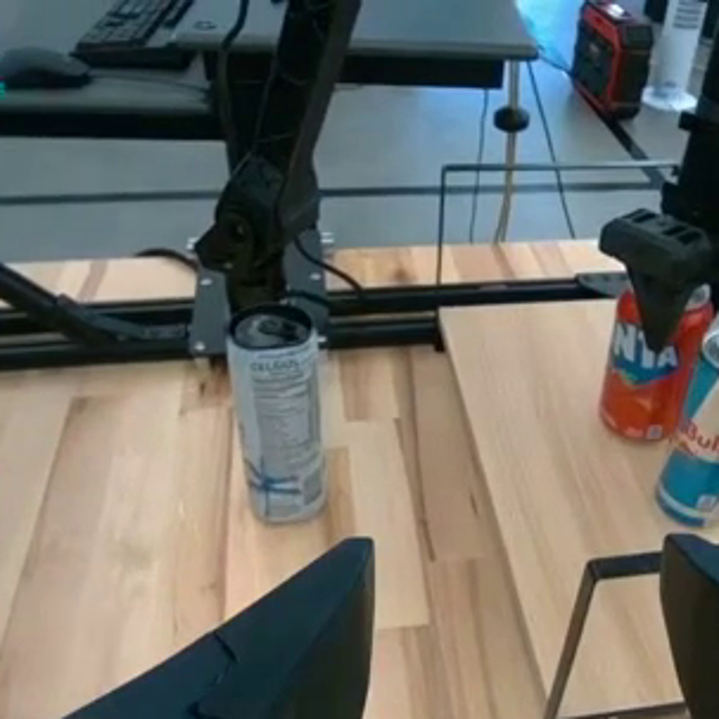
Prompt: Which way does the silver-grey can near column 274, row 335 slide in the picture if it's pulled toward the red can near column 646, row 378, right or left?
Response: Right.

Prompt: Viewing this image upside down (turned, not mirrored), which side of the silver-grey can near column 274, row 335 is the red can near column 646, row 378 on, left or right?
Response: Left.

